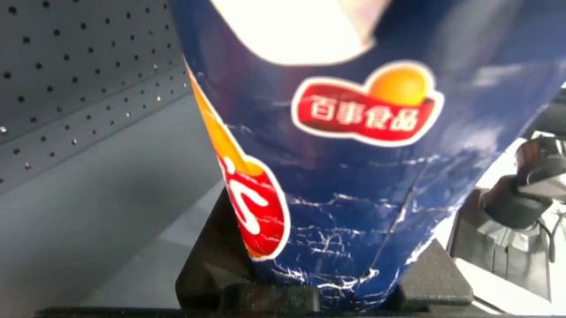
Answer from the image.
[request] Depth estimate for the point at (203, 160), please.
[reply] About 38.2 cm
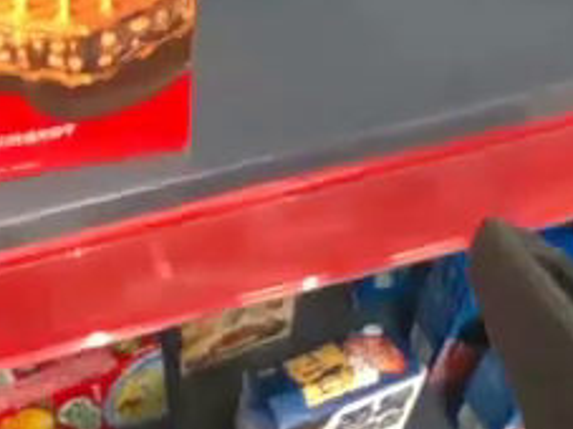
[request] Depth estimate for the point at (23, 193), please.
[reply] About 25.3 cm
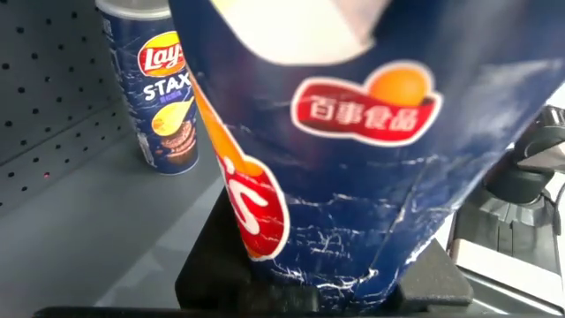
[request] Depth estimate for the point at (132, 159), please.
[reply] About 37.7 cm
